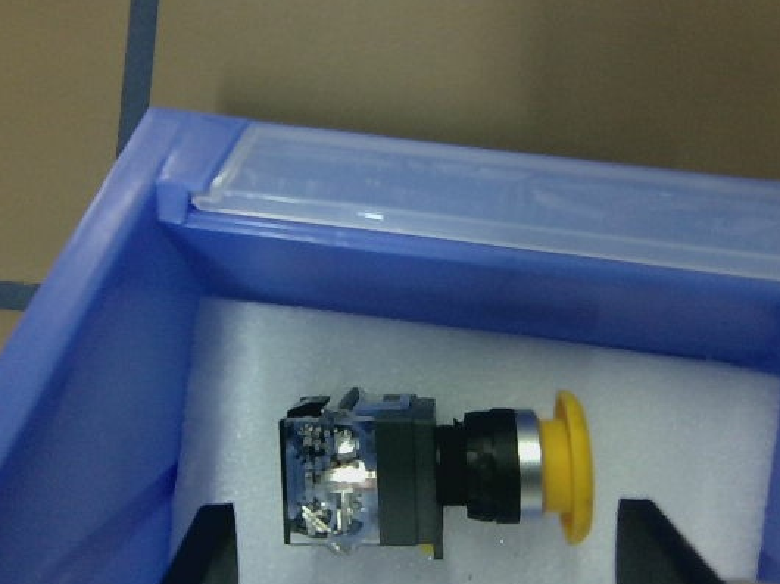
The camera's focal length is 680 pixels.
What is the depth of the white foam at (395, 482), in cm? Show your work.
Physical span ≈ 17.2 cm
Opposite edges: (181, 457), (762, 526)
Span in pixels = sqrt((762 - 181)^2 + (526 - 457)^2) = 585 px
Distance from the camera = focal length * physical span / span in pixels = 680 * 17.2 / 585 = 20.0 cm
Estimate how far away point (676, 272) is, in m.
0.16
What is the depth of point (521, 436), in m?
0.17
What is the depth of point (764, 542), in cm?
19.7
